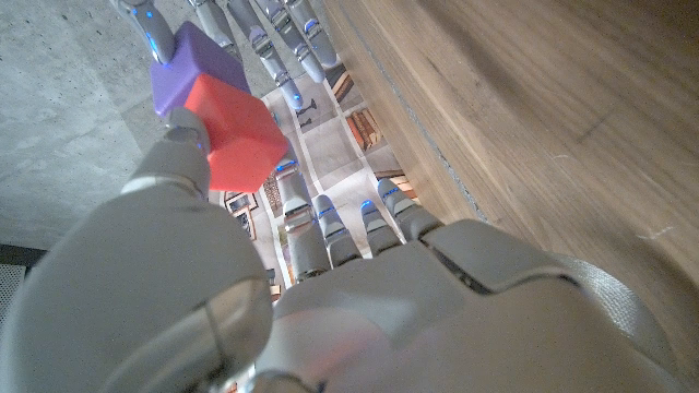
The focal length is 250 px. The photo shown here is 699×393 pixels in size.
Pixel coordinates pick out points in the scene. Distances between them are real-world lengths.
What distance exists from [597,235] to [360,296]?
0.19 metres

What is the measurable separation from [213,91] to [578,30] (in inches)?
7.29

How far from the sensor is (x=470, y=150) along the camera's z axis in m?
0.27

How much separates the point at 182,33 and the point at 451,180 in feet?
1.12

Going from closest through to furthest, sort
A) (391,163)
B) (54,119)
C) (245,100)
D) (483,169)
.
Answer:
(245,100) → (483,169) → (391,163) → (54,119)

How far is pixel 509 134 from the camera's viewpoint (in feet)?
0.67

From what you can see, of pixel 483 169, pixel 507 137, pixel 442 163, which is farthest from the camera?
pixel 442 163

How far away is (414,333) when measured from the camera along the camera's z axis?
5.4 centimetres

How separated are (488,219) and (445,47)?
0.19 metres

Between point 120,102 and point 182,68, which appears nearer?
point 182,68

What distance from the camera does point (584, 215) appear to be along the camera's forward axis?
0.547ft

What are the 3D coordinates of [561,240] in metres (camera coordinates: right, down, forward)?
(0.176, 0.029, 0.197)

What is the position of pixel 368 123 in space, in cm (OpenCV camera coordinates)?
(7.4, -21.6, 73.6)

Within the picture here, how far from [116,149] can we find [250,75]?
0.54 m

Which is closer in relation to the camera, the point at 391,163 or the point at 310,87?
the point at 391,163

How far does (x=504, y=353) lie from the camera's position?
1.84 inches

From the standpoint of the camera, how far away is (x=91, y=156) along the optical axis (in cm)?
85.7

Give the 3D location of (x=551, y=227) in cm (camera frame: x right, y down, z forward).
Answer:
(17.1, 1.9, 20.2)

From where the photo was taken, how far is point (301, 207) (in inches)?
5.12

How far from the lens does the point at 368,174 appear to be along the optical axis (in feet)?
2.21

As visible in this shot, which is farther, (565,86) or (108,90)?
(108,90)

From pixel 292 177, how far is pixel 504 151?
0.19 metres

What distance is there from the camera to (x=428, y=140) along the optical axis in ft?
1.25
